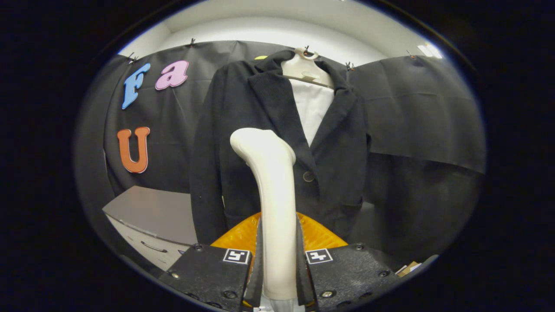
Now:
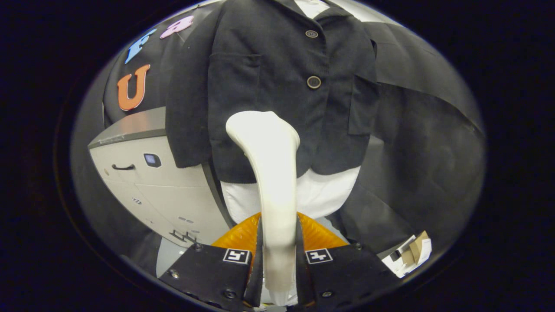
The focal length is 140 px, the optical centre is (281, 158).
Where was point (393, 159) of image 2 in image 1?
[383, 219]
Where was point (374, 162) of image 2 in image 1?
[366, 223]
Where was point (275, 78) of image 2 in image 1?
hidden
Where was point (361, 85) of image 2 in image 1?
[348, 205]
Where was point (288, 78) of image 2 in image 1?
hidden
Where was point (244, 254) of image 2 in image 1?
on the gripper
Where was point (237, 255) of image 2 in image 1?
on the gripper
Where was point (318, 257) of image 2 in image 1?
on the gripper
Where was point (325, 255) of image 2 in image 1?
on the gripper
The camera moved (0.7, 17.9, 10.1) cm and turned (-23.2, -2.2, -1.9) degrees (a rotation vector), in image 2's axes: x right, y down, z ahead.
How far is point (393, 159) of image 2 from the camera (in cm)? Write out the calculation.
Same point in image 1: (383, 219)
Lens distortion: too large to triangulate
Estimated depth ≈ 61.5 cm
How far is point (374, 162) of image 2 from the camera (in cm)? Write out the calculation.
Same point in image 1: (366, 223)
Lens distortion: too large to triangulate
Estimated depth ≈ 74.8 cm
